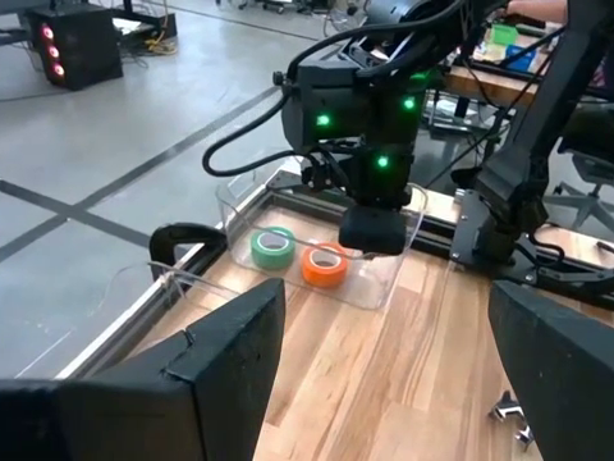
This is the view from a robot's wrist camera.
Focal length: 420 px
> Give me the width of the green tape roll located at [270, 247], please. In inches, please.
2.3 in.
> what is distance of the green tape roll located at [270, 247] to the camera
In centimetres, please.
59.2 cm.
